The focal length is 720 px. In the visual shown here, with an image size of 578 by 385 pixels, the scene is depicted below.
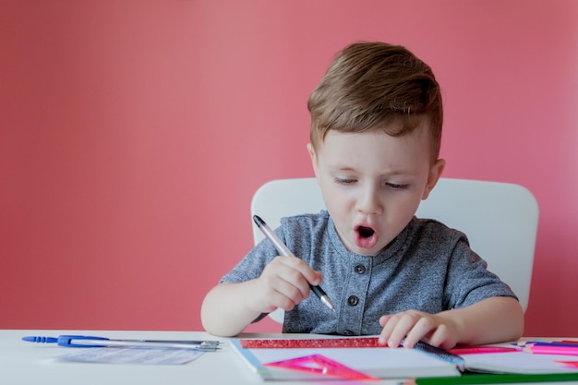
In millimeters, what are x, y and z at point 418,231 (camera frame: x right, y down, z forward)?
(207, 62, 1145)

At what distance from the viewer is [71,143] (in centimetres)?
167

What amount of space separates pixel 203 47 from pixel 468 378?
1.26 metres

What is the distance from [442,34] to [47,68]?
915mm

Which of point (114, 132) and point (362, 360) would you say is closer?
point (362, 360)

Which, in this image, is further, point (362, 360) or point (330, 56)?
point (330, 56)

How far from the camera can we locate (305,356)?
26.0 inches

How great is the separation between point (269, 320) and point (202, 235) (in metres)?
0.26

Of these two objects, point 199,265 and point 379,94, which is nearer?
point 379,94

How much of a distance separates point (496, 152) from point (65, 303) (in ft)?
3.47

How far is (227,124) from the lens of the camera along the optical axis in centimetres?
168

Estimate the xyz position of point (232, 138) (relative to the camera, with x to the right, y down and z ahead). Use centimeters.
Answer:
(-13, -13, 168)

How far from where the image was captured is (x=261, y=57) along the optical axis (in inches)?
66.2

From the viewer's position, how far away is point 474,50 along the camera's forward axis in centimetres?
164

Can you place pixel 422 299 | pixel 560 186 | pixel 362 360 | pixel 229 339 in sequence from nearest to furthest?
pixel 362 360 < pixel 229 339 < pixel 422 299 < pixel 560 186

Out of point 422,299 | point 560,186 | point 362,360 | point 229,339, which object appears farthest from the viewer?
point 560,186

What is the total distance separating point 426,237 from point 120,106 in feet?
2.84

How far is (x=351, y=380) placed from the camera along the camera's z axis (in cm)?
58

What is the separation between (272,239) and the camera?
0.91m

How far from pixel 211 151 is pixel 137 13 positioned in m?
0.37

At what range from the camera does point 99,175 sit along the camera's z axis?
1.68 m

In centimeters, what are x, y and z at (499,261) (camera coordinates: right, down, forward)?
(37, 12, 127)

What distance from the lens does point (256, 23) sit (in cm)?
168
